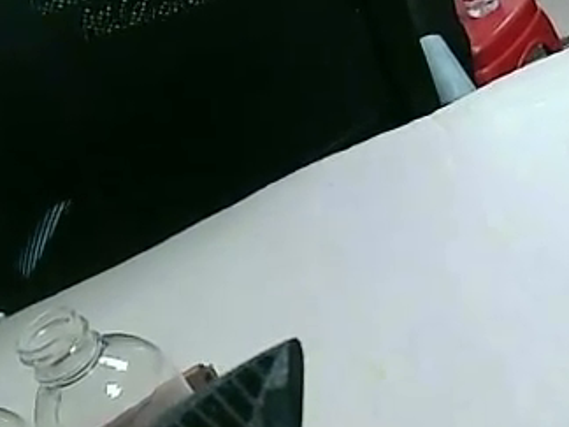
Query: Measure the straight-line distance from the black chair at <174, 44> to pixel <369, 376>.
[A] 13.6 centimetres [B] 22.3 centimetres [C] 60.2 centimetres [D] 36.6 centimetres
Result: [D]
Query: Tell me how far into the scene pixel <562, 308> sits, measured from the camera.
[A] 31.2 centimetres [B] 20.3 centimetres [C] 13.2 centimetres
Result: [A]
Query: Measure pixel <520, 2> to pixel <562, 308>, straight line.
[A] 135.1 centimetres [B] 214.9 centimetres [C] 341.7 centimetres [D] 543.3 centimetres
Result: [A]
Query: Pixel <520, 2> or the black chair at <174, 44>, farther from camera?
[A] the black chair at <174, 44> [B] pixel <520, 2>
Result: [B]
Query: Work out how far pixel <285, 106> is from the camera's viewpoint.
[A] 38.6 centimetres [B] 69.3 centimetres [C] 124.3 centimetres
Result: [B]
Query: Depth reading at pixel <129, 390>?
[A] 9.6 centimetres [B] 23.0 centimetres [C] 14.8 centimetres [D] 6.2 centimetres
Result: [B]
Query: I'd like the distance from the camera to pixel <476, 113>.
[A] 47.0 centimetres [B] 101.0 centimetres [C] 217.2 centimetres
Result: [A]
